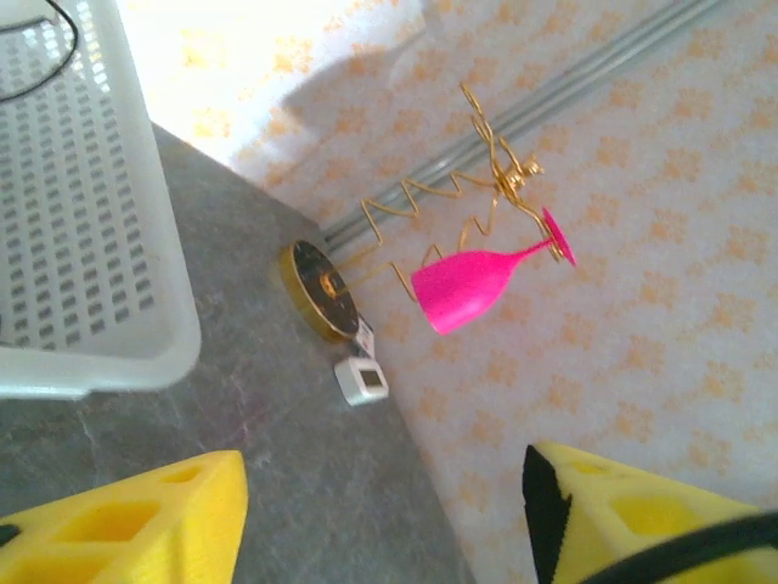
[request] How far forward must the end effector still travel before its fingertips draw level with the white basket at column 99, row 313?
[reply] About 0.138 m
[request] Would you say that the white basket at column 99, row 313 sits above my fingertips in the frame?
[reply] Yes
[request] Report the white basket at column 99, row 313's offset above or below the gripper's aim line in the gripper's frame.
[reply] Down: 0.041 m
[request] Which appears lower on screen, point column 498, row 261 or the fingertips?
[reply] The fingertips
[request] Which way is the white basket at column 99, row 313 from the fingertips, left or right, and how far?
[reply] Left: 0.146 m
